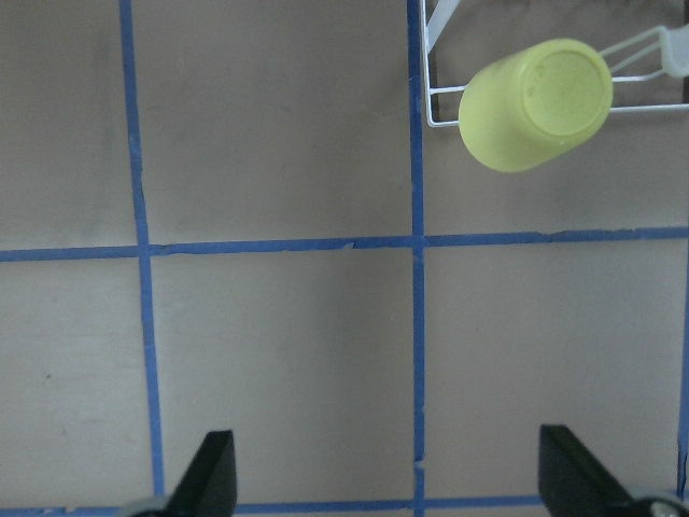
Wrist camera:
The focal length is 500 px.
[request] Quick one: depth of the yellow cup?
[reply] about 0.265 metres
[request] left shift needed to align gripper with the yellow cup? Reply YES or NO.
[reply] NO
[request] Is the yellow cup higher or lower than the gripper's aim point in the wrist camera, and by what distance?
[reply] up by 0.128 metres
